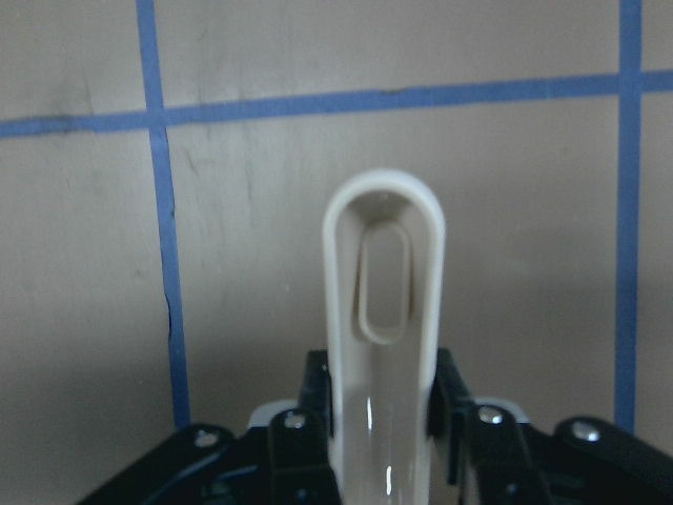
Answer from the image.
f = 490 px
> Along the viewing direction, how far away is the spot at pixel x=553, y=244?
24.3 centimetres.
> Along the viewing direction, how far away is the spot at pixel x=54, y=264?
28.4 centimetres.
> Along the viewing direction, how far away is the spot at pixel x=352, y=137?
25.2 centimetres.
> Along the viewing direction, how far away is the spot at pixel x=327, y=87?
25.1 centimetres.
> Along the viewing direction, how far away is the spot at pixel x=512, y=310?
24.9 centimetres.
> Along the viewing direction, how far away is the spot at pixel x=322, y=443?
10.4 centimetres.
